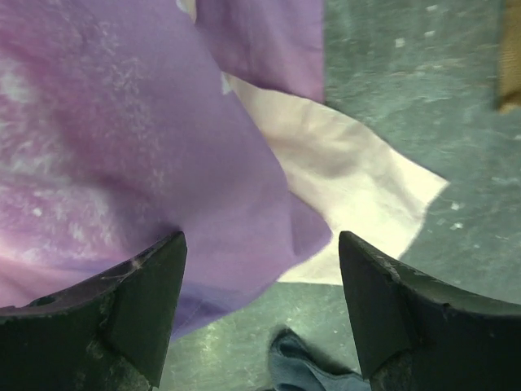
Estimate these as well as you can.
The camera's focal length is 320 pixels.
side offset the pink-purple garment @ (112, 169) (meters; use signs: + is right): -0.06
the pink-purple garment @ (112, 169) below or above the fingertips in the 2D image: above
